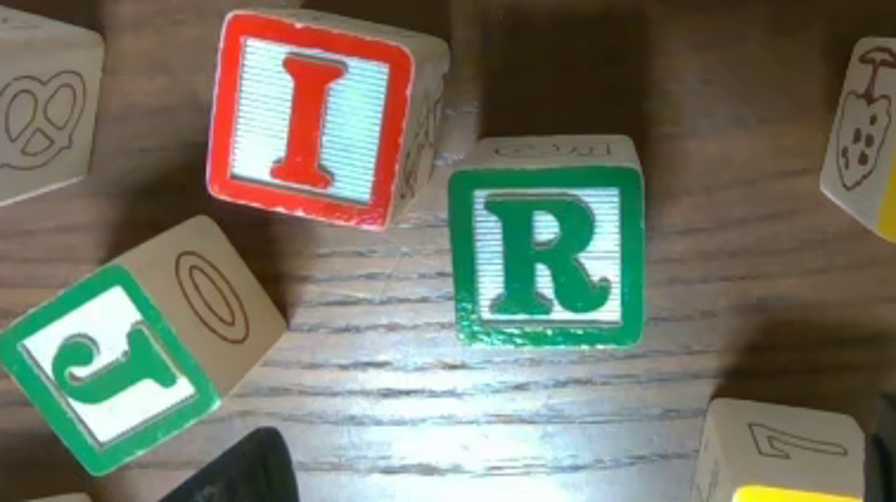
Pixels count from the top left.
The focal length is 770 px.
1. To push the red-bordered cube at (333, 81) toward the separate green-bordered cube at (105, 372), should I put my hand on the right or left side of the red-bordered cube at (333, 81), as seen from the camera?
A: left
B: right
B
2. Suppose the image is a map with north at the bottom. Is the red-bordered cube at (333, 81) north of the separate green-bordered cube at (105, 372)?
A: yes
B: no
B
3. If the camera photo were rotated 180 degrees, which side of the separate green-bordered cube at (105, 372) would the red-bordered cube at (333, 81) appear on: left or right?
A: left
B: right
A
